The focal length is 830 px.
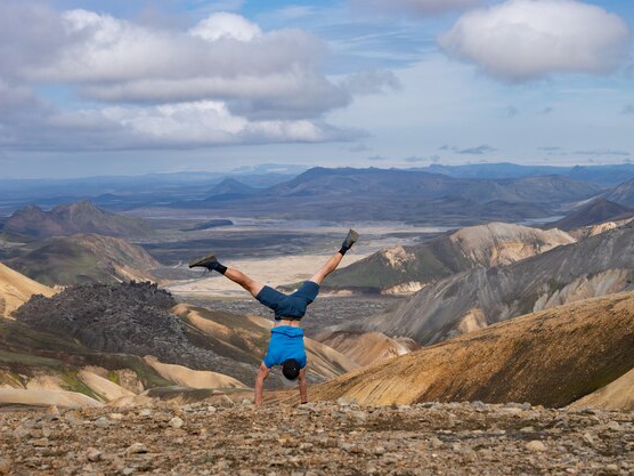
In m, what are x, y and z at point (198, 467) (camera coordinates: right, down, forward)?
(-1.58, 3.08, 11.15)

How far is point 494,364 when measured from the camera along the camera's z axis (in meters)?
42.9

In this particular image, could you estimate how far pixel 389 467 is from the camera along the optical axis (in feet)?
36.4

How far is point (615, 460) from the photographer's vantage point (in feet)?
37.7

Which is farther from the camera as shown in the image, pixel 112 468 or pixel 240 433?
pixel 240 433

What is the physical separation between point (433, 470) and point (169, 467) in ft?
11.7

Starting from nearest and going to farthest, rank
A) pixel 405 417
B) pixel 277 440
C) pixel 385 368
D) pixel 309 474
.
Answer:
1. pixel 309 474
2. pixel 277 440
3. pixel 405 417
4. pixel 385 368

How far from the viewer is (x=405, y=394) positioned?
149ft

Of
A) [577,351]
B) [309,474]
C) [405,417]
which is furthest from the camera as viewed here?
[577,351]

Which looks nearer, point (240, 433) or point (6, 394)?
point (240, 433)

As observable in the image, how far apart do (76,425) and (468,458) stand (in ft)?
22.0

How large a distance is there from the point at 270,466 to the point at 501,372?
1273 inches

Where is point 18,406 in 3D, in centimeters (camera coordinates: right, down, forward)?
(-1721, 974, 4804)

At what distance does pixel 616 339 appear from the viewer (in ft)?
125

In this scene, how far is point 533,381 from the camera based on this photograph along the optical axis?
38.5 metres

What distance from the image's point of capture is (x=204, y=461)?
11.5 metres

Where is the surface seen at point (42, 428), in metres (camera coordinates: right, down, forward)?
(-4.50, 3.12, 13.65)

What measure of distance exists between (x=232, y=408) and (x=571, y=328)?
1137 inches

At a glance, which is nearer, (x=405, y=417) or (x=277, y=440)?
(x=277, y=440)

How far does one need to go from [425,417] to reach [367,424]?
1.24 metres

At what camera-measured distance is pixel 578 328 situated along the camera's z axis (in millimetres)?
40534

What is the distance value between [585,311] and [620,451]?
32.6 metres

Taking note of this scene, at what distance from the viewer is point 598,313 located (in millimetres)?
41460
